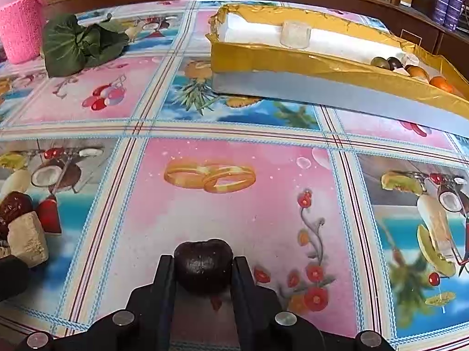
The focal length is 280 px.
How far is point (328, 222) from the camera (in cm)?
14.6
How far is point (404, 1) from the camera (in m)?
0.86
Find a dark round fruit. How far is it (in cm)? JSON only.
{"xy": [202, 266], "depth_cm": 11.3}
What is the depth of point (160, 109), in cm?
21.8
